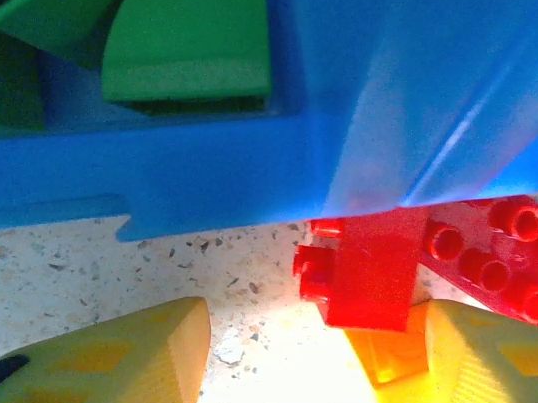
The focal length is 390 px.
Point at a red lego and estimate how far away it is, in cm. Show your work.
Pixel: (361, 282)
Edges: (294, 262), (416, 269)
Span in the image = √((416 - 294)² + (269 - 262)²) = 122 px
Real span ≈ 2.9 cm
Depth = focal length · real span / span in the image = 390 · 2.9 / 122 = 9.3 cm
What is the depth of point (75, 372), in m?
0.062
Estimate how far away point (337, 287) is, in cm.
8.7
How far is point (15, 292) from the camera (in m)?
0.104
